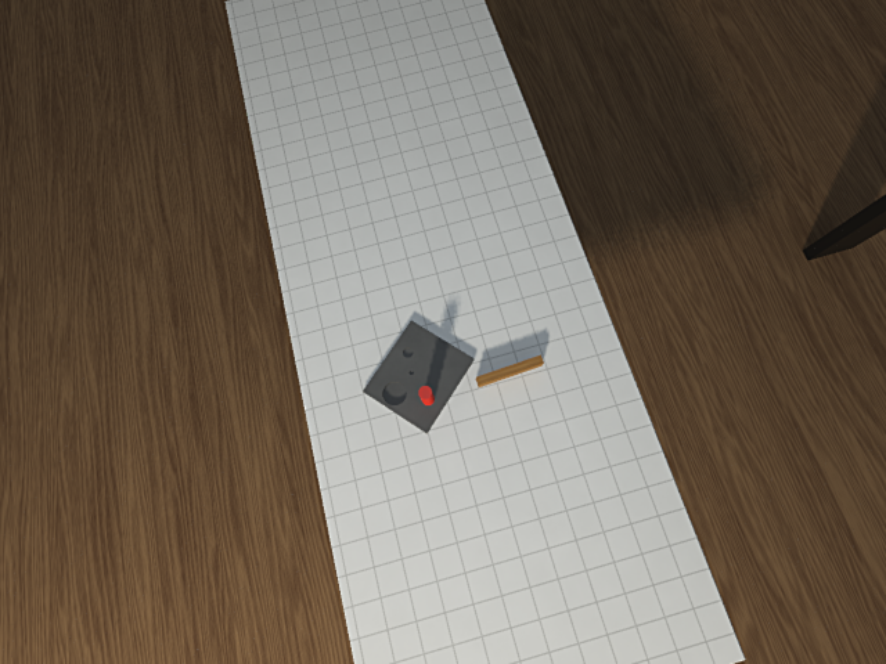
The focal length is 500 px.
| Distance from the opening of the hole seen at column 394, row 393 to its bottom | 0.3 in |
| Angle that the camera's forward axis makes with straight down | 17° |
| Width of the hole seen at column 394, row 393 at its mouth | 1.5 in |
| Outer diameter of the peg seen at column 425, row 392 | 0.8 in |
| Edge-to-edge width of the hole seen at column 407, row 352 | 0.7 in |
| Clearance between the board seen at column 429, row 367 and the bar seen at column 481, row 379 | 0.8 in |
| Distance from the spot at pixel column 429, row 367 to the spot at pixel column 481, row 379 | 3.4 in |
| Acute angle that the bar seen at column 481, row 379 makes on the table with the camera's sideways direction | 19° |
